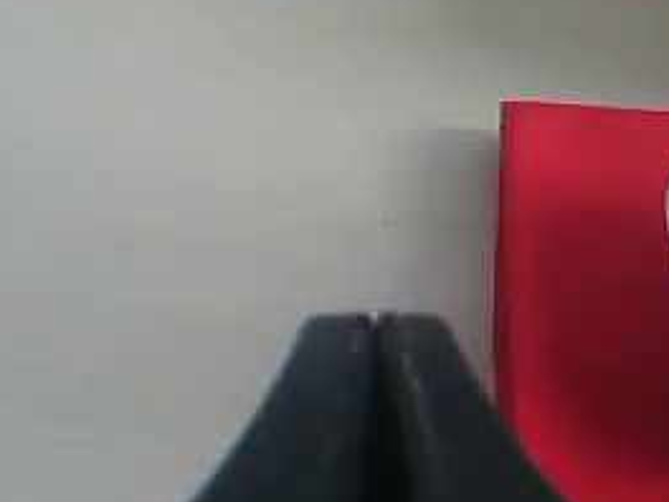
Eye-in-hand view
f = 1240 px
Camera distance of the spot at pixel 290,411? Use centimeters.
Approximately 9.8 centimeters

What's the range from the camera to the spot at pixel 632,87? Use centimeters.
Approximately 39.6 centimeters

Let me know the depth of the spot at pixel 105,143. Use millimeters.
Approximately 390 millimeters

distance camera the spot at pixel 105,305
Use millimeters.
Approximately 332 millimeters

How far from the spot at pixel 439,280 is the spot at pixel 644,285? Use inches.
Approximately 2.1 inches

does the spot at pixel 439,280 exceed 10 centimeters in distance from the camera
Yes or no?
Yes

